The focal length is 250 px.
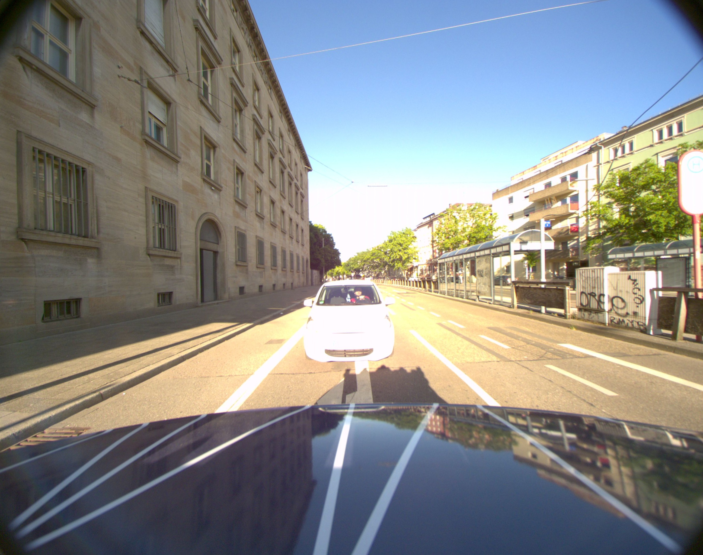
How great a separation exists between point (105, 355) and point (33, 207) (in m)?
4.25

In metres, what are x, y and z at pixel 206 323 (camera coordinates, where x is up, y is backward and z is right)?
(-1.53, -8.69, -5.16)

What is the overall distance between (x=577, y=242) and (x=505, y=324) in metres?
32.8

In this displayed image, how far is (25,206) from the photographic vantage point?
5597 millimetres

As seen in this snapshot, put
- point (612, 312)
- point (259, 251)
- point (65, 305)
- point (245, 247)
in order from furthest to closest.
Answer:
1. point (259, 251)
2. point (245, 247)
3. point (65, 305)
4. point (612, 312)

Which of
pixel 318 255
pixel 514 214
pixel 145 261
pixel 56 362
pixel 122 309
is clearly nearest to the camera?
pixel 56 362

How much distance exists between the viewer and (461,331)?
280 inches

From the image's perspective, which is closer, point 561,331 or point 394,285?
point 561,331

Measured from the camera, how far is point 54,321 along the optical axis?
6.28m

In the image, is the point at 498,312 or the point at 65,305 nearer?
the point at 65,305

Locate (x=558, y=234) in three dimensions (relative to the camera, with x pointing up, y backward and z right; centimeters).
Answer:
(573, -3117, 2592)

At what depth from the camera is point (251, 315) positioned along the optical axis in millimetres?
10635

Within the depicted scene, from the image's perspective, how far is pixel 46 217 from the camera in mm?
6193

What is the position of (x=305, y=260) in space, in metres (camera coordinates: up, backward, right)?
(2.98, -37.69, -7.19)

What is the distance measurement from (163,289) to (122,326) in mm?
2124

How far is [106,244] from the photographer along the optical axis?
24.5 ft

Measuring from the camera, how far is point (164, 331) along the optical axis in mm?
7457

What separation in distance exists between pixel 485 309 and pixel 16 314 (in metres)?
14.1

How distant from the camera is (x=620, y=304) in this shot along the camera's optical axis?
5.76m

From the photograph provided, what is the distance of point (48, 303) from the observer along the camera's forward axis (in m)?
6.01

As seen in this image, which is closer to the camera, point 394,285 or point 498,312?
point 498,312

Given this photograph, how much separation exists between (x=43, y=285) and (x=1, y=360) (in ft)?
6.35

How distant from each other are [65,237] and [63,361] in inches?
140
